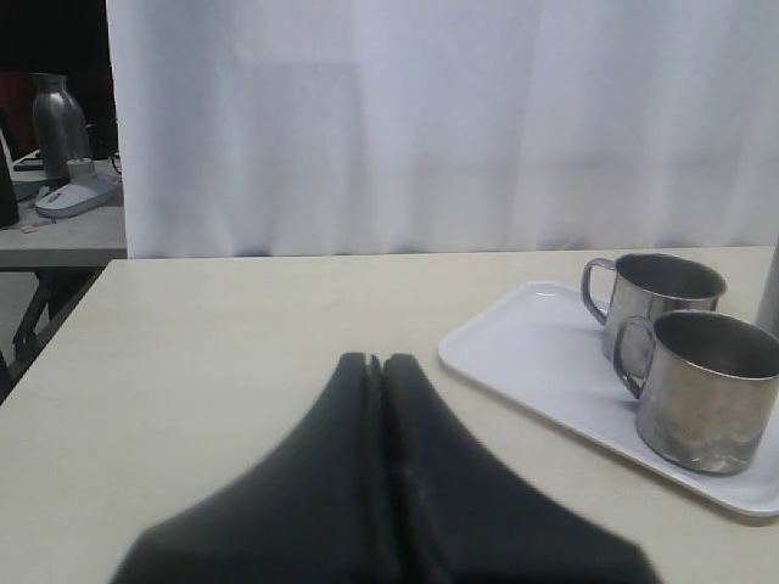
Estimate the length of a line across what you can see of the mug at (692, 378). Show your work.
Real size ≈ 11.1 cm
Endpoints: (674, 463), (708, 312)
Size in pixels = √((708 - 674)² + (463 - 312)²) = 155 px
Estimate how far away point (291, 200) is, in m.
0.688
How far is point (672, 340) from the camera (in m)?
0.434
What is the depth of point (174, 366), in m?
0.517
